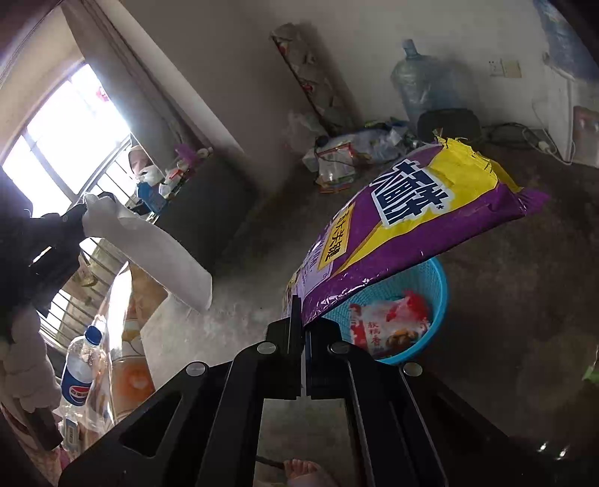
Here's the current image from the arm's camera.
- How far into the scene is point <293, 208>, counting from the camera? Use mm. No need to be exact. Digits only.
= 1062
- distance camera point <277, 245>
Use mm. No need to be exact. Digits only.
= 956
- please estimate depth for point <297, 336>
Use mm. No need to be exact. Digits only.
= 91
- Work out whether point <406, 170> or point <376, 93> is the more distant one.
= point <376, 93>
